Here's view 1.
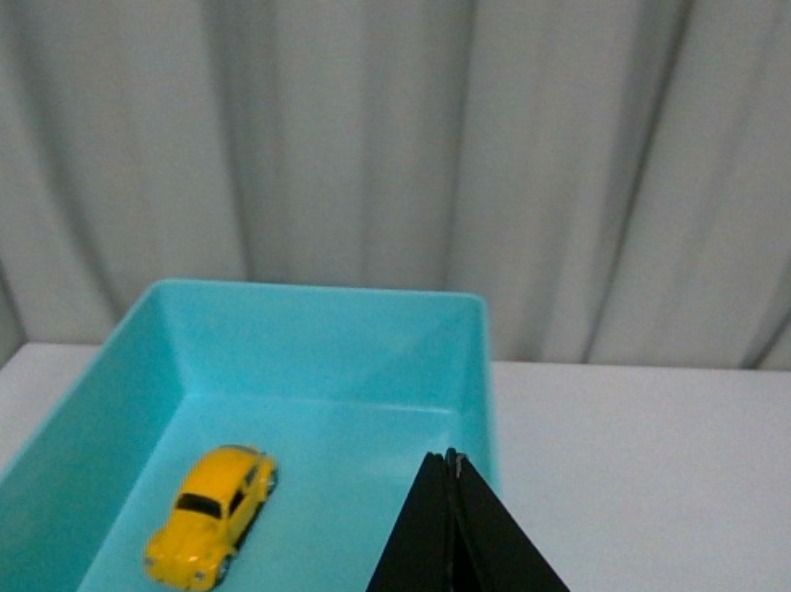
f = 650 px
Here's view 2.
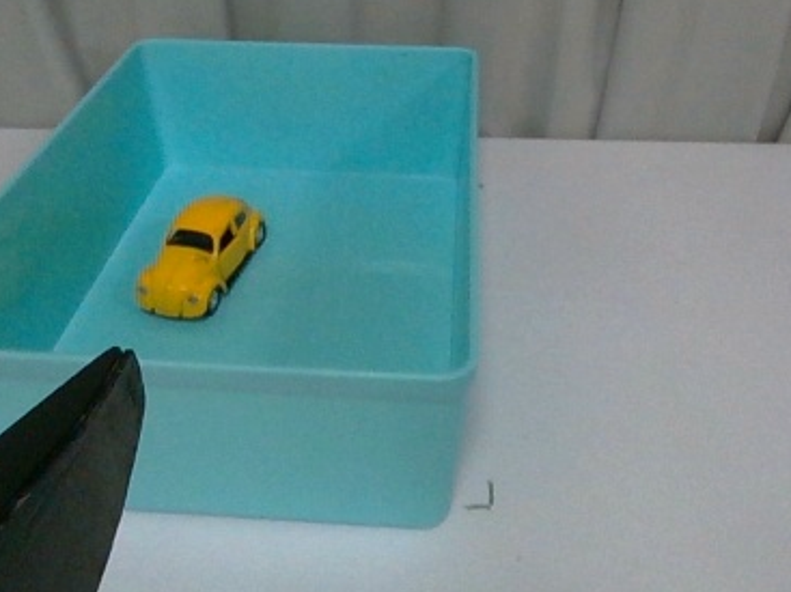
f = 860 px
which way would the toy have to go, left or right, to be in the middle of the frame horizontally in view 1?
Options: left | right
right

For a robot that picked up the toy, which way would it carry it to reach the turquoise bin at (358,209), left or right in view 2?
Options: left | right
right

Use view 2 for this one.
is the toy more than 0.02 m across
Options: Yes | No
Yes

